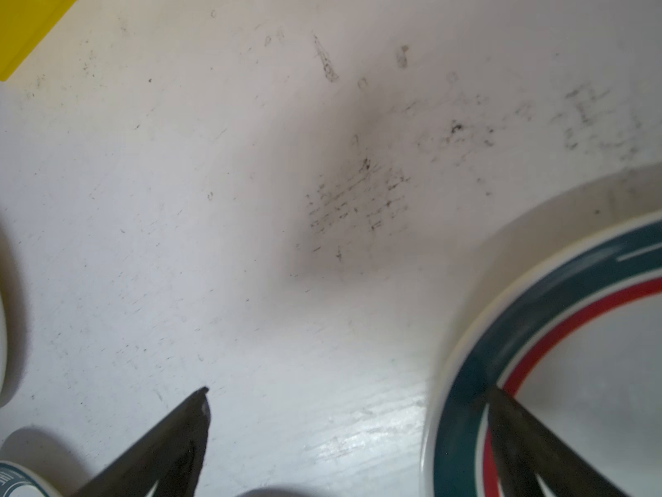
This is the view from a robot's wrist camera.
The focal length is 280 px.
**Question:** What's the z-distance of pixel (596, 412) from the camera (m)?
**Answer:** 0.092 m

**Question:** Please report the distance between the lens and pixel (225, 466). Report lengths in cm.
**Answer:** 16.3 cm

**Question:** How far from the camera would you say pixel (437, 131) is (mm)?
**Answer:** 104 mm

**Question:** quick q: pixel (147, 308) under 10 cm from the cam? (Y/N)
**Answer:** N

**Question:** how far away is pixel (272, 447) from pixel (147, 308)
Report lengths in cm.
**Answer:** 10.5 cm

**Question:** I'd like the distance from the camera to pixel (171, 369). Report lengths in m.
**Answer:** 0.173 m

